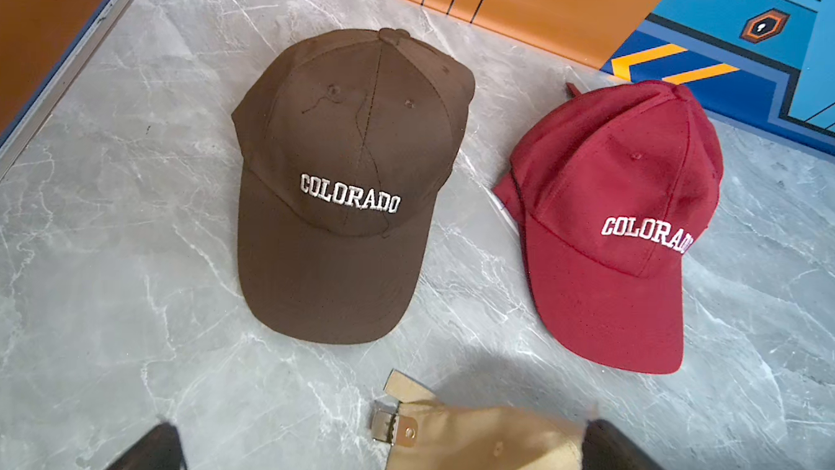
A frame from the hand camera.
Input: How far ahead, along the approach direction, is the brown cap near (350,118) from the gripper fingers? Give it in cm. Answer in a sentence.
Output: Only counting the approach direction, the brown cap near (350,118) is forward of the fingertip plane by 21.6 cm.
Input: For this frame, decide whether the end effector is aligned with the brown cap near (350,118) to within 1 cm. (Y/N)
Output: N
